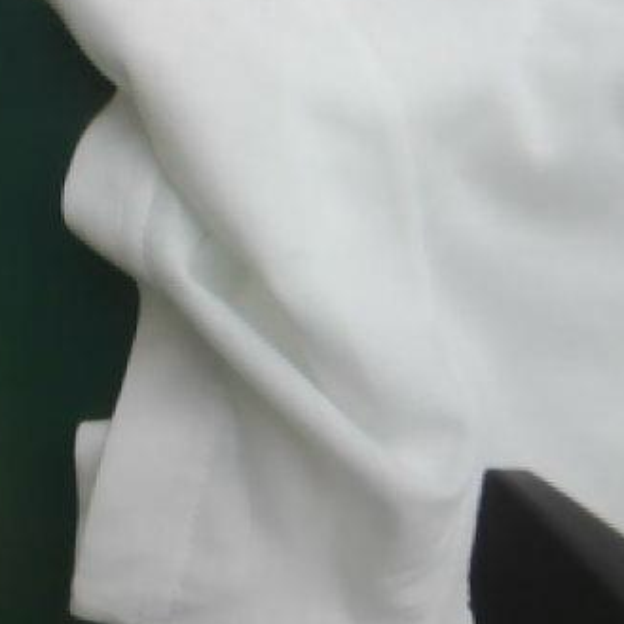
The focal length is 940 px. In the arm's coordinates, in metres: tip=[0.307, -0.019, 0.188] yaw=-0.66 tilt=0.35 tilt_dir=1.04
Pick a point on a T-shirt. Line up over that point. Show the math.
T-shirt: pixel (431, 169)
Where the gripper would land: (203, 414)
Error right in the picture ≈ 0.054 m
Error up in the picture ≈ 0.056 m
Picture right, in the arm's axes = (cos(yaw), sin(yaw)) = (cos(-0.66), sin(-0.66)) = (0.790, -0.613)
Picture up, in the arm's axes = (-sin(yaw), cos(yaw)) = (0.613, 0.790)
Move = error right × picture right + error up × picture up = 0.054 × (0.790, -0.613) + 0.056 × (0.613, 0.790) = (0.077, 0.011) m
New position = tip + move = (0.307, -0.019) + (0.077, 0.011) = (0.384, -0.008) m
Distance to move = √(0.077² + 0.011²) = 0.078 m
Already lined up (within 0.02 m)? 0.078 ≥ 0.02, so no
